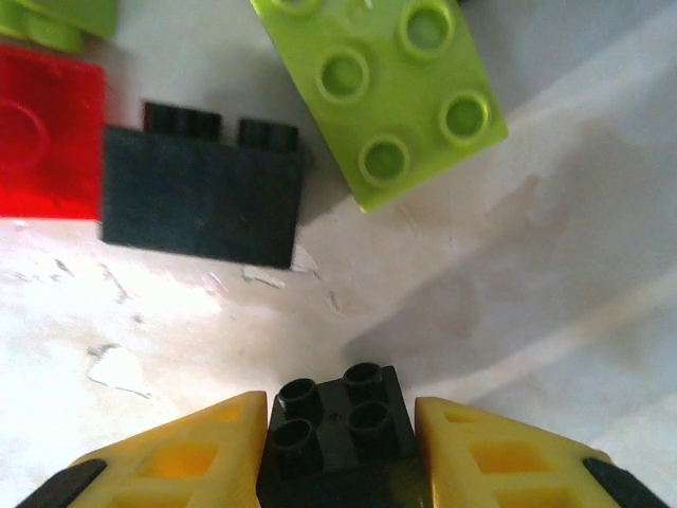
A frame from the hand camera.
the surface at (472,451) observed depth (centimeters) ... 6.7
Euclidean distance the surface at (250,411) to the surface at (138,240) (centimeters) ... 3.9
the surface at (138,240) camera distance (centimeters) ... 6.8
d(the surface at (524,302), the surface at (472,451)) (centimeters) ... 5.3
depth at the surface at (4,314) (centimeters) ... 10.4
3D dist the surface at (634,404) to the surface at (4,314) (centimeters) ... 17.3
